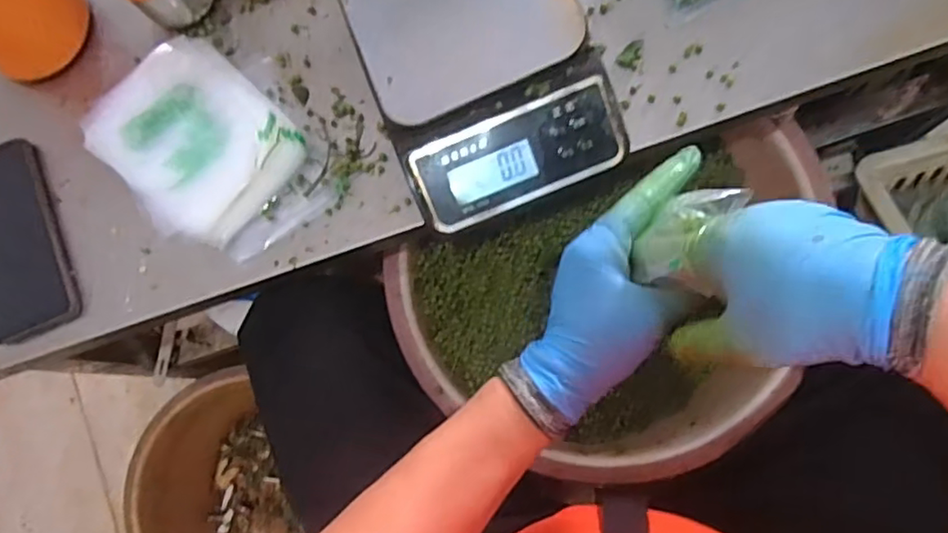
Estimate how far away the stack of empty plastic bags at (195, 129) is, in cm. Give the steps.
Edge pixels: (124, 77), (262, 214)
True size ~ 14.7 cm
Apparent size = sqrt((262 - 124)**2 + (214 - 77)**2) = 194 px
Focal length ~ 620 px
Distance from the camera = focal length * true size / apparent size = 620 * 14.7 / 194 = 47.0 cm
